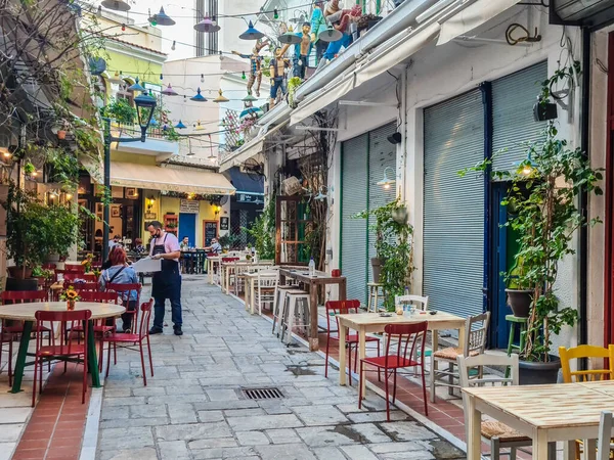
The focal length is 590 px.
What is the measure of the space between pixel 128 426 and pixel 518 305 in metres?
3.73

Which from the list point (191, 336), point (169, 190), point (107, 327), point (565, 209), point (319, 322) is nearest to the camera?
point (565, 209)

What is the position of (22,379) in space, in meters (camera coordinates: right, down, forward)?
(-2.87, 1.51, 5.96)

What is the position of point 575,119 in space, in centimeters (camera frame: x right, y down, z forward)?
(254, -105, 560)

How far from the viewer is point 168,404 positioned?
5.48 metres

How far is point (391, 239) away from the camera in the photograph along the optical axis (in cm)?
966

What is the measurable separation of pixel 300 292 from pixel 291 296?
0.17 metres

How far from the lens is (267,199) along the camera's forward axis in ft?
59.0

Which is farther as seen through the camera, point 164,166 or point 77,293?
point 164,166

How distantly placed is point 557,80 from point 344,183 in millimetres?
6965

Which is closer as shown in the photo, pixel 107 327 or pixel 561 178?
pixel 561 178

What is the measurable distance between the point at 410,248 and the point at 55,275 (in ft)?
19.4

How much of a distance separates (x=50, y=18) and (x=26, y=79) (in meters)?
0.98

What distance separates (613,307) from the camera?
5434mm

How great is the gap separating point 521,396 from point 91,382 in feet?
14.9

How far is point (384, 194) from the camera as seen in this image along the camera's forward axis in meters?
10.4

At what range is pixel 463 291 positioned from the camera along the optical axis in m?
7.95

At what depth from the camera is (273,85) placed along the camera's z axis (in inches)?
623

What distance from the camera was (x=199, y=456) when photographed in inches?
167

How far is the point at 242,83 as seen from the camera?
26.8 meters

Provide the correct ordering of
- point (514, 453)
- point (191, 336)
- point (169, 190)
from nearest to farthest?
point (514, 453)
point (191, 336)
point (169, 190)

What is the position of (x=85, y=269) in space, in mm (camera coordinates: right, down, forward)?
(-3879, 690, 10367)

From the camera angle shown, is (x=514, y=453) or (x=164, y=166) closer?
(x=514, y=453)
